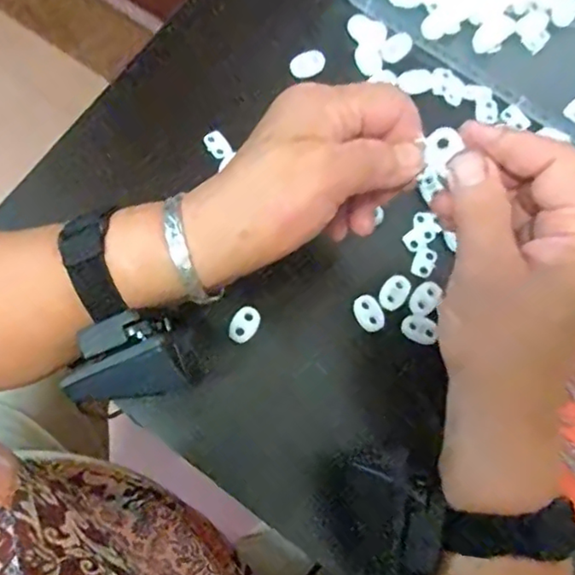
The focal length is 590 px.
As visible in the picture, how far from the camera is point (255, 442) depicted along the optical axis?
1.106 feet

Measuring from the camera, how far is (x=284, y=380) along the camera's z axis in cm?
35.0

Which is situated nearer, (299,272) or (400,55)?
(299,272)

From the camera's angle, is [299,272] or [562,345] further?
[299,272]

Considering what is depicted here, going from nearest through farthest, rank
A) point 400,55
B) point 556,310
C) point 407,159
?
point 556,310, point 407,159, point 400,55

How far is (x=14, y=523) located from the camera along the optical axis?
0.240 m

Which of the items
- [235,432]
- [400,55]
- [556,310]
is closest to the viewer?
[556,310]

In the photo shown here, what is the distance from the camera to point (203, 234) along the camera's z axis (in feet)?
0.881

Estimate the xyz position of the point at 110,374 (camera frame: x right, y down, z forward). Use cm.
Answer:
(-8.8, 4.3, 28.2)

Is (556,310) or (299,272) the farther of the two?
(299,272)

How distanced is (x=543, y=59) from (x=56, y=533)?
41.2 centimetres

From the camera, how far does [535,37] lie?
0.429 metres

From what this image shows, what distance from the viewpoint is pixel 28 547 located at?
0.234 m

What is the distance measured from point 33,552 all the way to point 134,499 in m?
0.150

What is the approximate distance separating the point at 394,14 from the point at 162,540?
371mm

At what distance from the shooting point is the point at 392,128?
0.281 meters

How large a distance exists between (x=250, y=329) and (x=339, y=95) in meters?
0.144

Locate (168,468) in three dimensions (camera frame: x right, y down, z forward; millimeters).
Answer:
(-161, 244, 764)

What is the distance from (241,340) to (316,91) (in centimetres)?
14.8

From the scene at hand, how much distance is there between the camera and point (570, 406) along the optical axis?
36.2 centimetres

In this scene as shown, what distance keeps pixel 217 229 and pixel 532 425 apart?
15.8 centimetres

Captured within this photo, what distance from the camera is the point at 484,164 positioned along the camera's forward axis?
0.910 ft

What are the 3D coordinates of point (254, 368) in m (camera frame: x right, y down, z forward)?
(-0.021, 0.049, 0.351)
